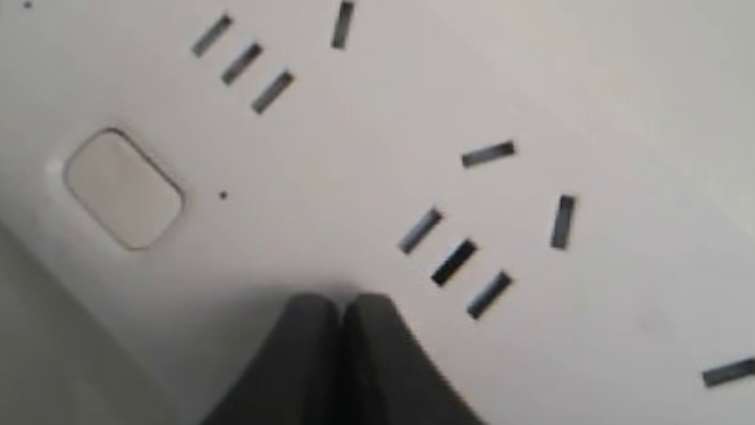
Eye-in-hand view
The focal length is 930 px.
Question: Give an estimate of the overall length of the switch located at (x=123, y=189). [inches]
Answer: approx. 0.7 in

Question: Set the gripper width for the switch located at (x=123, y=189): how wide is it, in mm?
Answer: approx. 11 mm

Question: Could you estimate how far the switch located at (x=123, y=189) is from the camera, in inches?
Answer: approx. 5.2 in

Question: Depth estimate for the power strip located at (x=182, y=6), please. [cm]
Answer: approx. 13.5 cm

